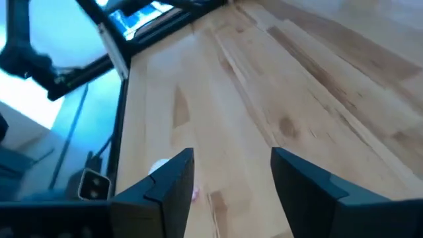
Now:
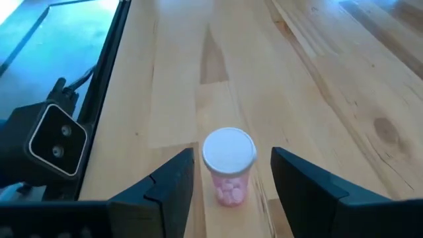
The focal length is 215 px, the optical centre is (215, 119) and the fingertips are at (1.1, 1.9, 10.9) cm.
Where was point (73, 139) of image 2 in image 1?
[102, 185]
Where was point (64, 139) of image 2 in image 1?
[96, 186]
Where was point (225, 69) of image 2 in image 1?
[188, 112]
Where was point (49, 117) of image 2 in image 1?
[86, 176]
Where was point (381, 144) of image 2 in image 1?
[282, 137]
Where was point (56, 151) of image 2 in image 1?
[92, 194]
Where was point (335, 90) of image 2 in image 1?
[256, 105]
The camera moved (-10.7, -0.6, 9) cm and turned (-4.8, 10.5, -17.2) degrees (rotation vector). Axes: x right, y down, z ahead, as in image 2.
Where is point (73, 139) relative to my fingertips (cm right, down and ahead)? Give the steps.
Match in image 1: (102, 185)
Lens distortion: small
With the camera's turn undone = (102, 185) rotated by (4.8, -10.5, 17.2) degrees = (34, 127)
Shift in x = 34 − 73 = -39 px
Pixels from centre = 34 − 215 = -181 px
Depth = (focal length × move right − pixels from centre × move ahead) / shift = (215 × (-10.7) − (-181) × 9) / (-39) = (-2300.5 − (-1629)) / (-39) = -671.5 / (-39) = 17.2 cm
Right of the camera = (x − centre x) × depth / focal length = (73 − 215) × 17.2 / 215 = -11.4 cm
Down from the camera = (y − centre y) × depth / focal length = (139 − 119) × 17.2 / 215 = 1.6 cm
Offset = (right, down, depth) − fingertips = (-11.4, 1.6, 17.2) − (1.1, 1.9, 10.9) = (-12.5, -0.3, 6.3) cm
Is that point where the fingertips would close? no
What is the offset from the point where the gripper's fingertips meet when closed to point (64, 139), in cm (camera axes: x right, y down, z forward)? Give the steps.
Match in image 1: (96, 186)
Lens distortion: small
With the camera's turn undone = (96, 186) rotated by (4.8, -10.5, 17.2) degrees = (27, 126)
Shift in x = 27 − 64 = -37 px
Pixels from centre = 27 − 215 = -188 px
Depth = (focal length × move right − pixels from centre × move ahead) / shift = (215 × (-10.7) − (-188) × 9) / (-37) = (-2300.5 − (-1692)) / (-37) = -608.5 / (-37) = 16.4 cm
Right of the camera ≈ -11.7 cm
Down from the camera ≈ 1.5 cm
Offset = (right, down, depth) − fingertips = (-11.7, 1.5, 16.4) − (1.1, 1.9, 10.9) = (-12.8, -0.4, 5.5) cm
Is that point where the fingertips would close? no
